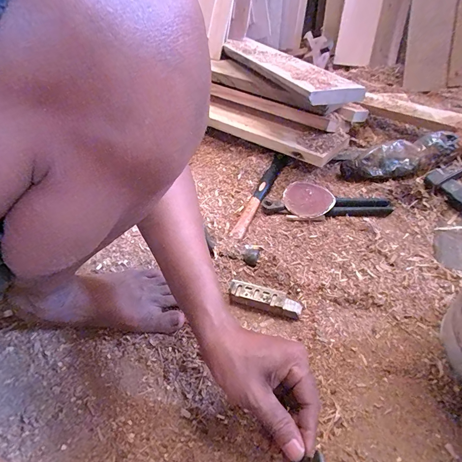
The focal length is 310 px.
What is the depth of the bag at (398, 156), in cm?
60.4
